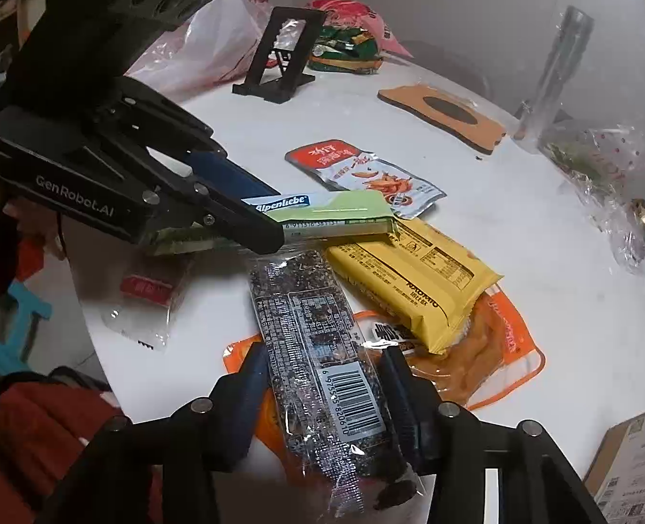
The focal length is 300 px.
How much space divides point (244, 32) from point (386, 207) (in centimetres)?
34.7

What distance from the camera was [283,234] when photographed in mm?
141

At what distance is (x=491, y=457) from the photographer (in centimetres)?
5.7

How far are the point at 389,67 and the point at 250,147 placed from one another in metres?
0.512

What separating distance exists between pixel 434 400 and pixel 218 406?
0.065 m

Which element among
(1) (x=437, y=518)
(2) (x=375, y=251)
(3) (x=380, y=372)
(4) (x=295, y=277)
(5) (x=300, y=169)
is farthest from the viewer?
(5) (x=300, y=169)

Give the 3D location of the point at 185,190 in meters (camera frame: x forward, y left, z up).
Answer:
(0.103, 0.053, 0.028)

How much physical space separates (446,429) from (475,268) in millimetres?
115

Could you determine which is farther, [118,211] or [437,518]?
[118,211]

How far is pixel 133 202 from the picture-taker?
8.1 centimetres

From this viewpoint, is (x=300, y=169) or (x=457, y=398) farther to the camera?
(x=300, y=169)

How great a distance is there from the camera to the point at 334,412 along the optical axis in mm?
95

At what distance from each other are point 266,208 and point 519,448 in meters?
0.148

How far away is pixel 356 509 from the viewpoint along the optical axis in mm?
76

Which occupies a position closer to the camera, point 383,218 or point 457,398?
point 457,398

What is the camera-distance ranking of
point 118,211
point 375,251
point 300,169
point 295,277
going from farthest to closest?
point 300,169 → point 375,251 → point 295,277 → point 118,211

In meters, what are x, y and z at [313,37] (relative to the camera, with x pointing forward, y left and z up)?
(0.295, 0.010, 0.287)

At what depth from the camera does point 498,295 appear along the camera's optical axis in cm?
16.7

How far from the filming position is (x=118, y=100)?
0.353 feet

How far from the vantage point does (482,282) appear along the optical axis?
0.150 metres

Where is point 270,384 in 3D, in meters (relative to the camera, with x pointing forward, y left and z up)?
(0.109, 0.021, -0.048)

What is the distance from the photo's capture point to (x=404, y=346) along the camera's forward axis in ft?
0.447

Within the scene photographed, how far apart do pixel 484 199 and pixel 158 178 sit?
0.271m
